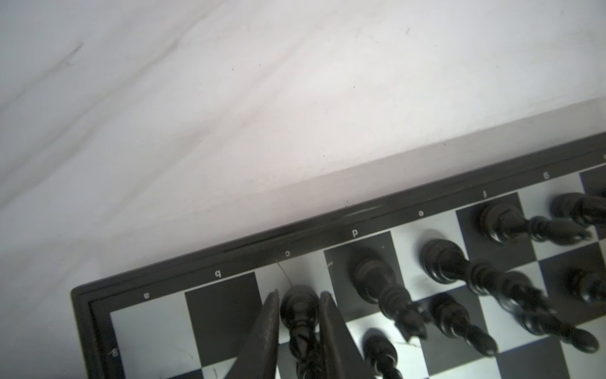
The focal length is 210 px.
### What lateral offset do the fingertips have to make up to be aligned with the black pawn near (449,312)? (in m) Number only. Positive means right.
0.072

### Does reaching the black chessman near (503,223) mean moving the hand left or right?
right

### Measured only along the gripper's pointing direction, how far away from the fingertips is the black chessman near (503,223)? (in m) Number only.
0.019

### Say whether I should move up or down, in my camera's view, to point at the black chessman near (503,223).
up

